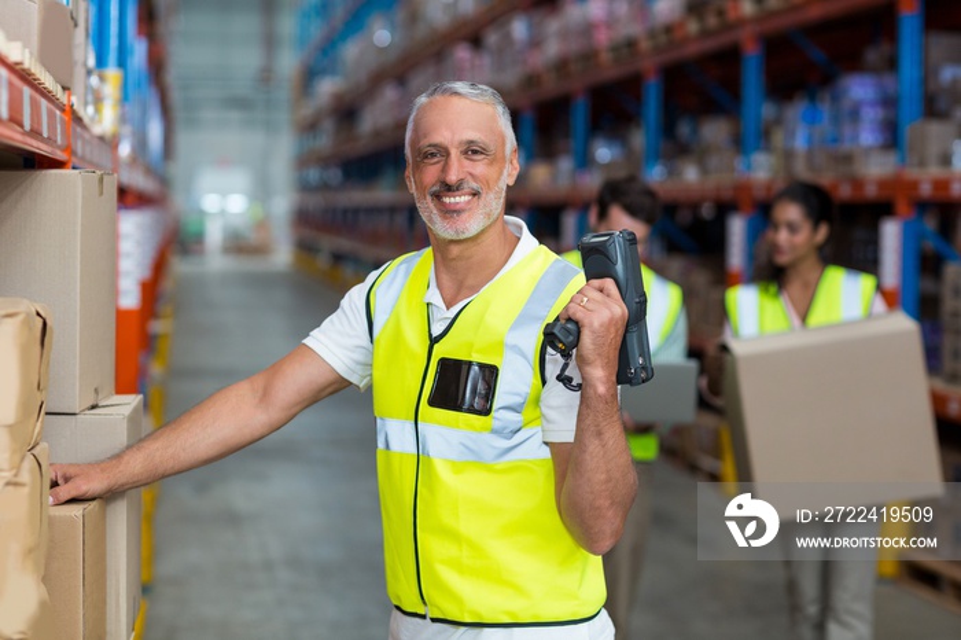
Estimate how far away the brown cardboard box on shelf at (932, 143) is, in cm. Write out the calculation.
Edge pixels: (907, 136), (958, 136)
Physical size ≈ 21.1 cm
Size in pixels = 958 − 907 = 51 px
Focal length ≈ 1240 px
Distance from the camera = focal length × physical size ÷ size in pixels = 1240 × 21.1 ÷ 51 = 513.0 cm
